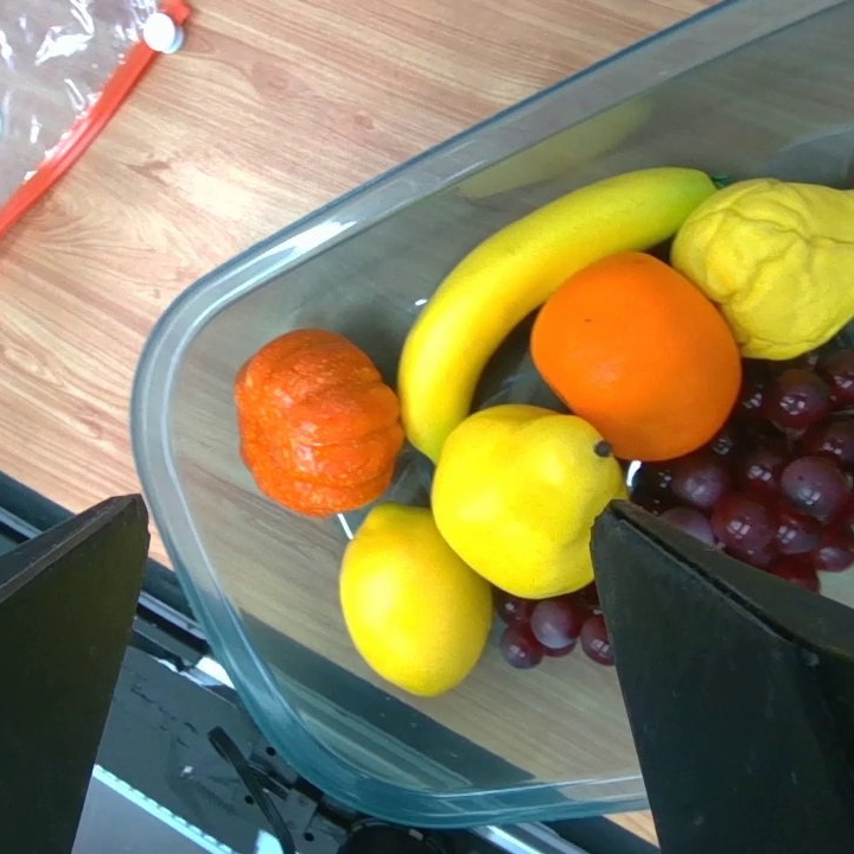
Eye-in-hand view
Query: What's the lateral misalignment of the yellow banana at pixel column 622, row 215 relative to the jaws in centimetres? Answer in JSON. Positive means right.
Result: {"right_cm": 9.3}
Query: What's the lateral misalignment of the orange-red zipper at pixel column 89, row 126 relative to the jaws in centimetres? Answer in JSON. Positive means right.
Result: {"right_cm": -13.9}
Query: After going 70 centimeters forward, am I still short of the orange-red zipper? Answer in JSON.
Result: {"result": false}
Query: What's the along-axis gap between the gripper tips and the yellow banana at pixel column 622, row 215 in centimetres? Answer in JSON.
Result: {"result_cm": 15.5}
